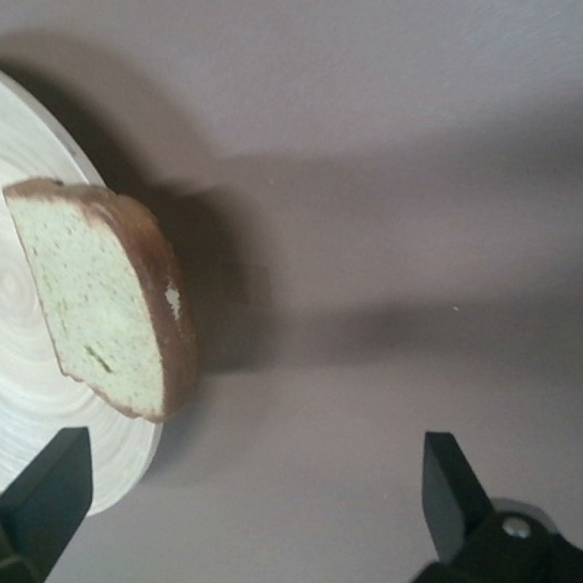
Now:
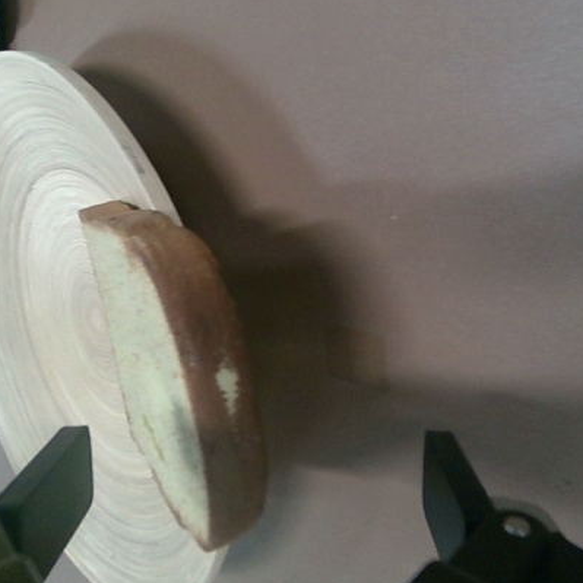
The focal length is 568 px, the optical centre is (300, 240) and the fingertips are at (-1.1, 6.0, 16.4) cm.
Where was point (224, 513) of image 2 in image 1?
[174, 389]
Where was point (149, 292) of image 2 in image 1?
[109, 242]
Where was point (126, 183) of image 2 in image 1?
[48, 162]
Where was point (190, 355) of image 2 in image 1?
[147, 281]
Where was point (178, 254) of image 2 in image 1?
[129, 214]
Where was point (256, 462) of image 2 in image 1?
[193, 351]
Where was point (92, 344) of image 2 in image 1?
[5, 306]
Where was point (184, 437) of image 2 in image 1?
[140, 342]
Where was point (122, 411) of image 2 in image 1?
[46, 357]
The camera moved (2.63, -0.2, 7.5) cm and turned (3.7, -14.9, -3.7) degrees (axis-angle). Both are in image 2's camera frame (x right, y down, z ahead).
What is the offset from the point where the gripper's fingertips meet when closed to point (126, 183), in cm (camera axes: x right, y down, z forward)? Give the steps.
In image 1: (48, 162)
Lens distortion: small
Corrected for the turn = (48, 162) rotated by (-3.7, 14.9, 3.7) degrees = (215, 193)
Disparity in x = 215 - 126 = 89 px
Pixels from centre = 215 - 300 = -85 px
Depth = (focal length * move right - pixels from centre * move ahead) / disparity = (568 * 2.63 - (-85) * 7.5) / 89 = (1493.84 - (-637.5)) / 89 = 2131.34 / 89 = 23.9 cm
Right of the camera = (x - centre x) * depth / focal length = (126 - 300) * 23.9 / 568 = -7.3 cm
Down from the camera = (y - centre y) * depth / focal length = (183 - 240) * 23.9 / 568 = -2.4 cm
Offset = (right, down, depth) - fingertips = (-7.3, -2.4, 23.9) - (-1.1, 6.0, 16.4) = (-6.2, -8.4, 7.5) cm
Would the fingertips close on that exact spot? no
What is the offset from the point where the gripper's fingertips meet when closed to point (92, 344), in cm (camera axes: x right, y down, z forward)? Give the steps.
In image 1: (5, 306)
Lens distortion: small
Corrected for the turn = (5, 306) rotated by (-3.7, 14.9, 3.7) degrees = (168, 323)
Disparity in x = 168 - 92 = 76 px
Pixels from centre = 168 - 300 = -132 px
Depth = (focal length * move right - pixels from centre * move ahead) / disparity = (568 * 2.63 - (-132) * 7.5) / 76 = (1493.84 - (-990)) / 76 = 2483.84 / 76 = 32.7 cm
Right of the camera = (x - centre x) * depth / focal length = (92 - 300) * 32.7 / 568 = -12.0 cm
Down from the camera = (y - centre y) * depth / focal length = (344 - 240) * 32.7 / 568 = 6.0 cm
Offset = (right, down, depth) - fingertips = (-12.0, 6.0, 32.7) - (-1.1, 6.0, 16.4) = (-10.9, 0.0, 16.3) cm
Would the fingertips close on that exact spot? no
